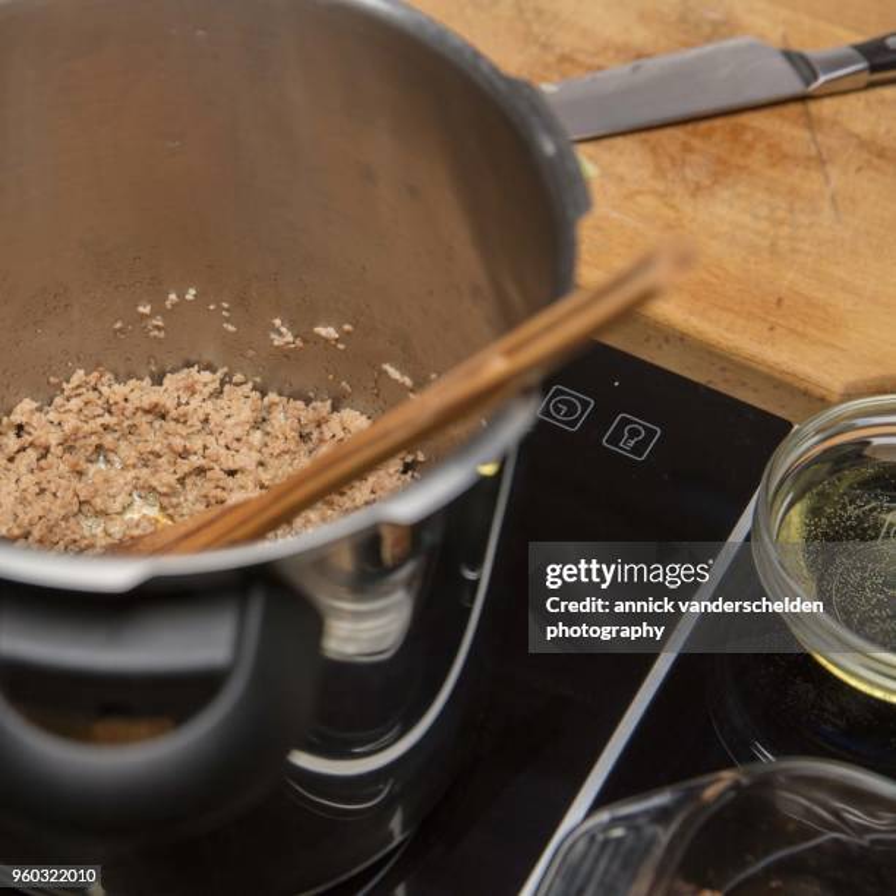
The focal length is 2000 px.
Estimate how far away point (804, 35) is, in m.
0.829
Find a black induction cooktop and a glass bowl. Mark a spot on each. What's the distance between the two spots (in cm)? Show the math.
Black induction cooktop: pixel (590, 697), depth ≈ 67.9 cm
Glass bowl: pixel (835, 539), depth ≈ 70.4 cm
Offset in the image plane ≈ 10.2 cm
Depth offset = 70.4 - 67.9 = 2.5 cm
Distance = √(offset in the image plane² + depth offset²) = √(10.2² + 2.5²) = 10.5 cm
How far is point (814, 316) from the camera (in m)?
0.753
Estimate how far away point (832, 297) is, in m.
0.760
